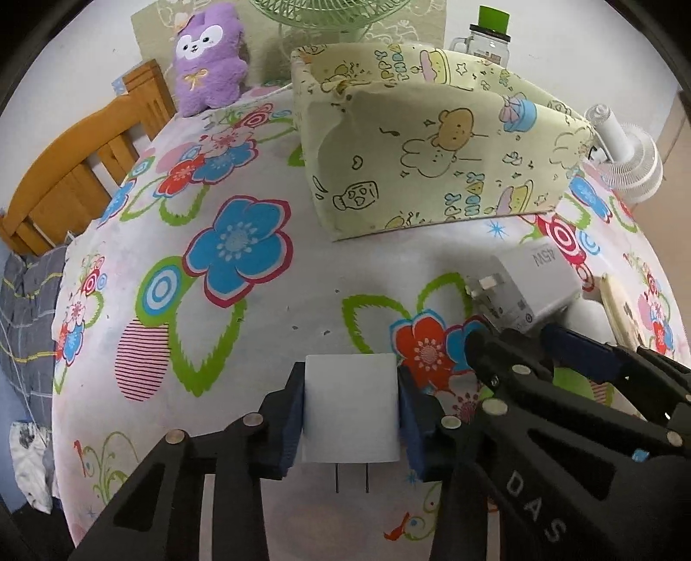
Operator: The spot at pixel 424,102 further away than the spot at pixel 369,307?
Options: No | Yes
Robot: No
Operator: So how far away from us is the spot at pixel 567,309 in this picture?
Options: 6.7 cm | 12.2 cm | 3.7 cm
Robot: 12.2 cm
Operator: Where along the depth axis is the spot at pixel 571,224, counting from the camera?
Options: 17.2 cm | 51.3 cm | 29.7 cm
Robot: 17.2 cm
Operator: how far is it the spot at pixel 417,297 to the spot at pixel 369,319
Options: 3.1 cm | 1.6 cm | 6.0 cm
Robot: 3.1 cm
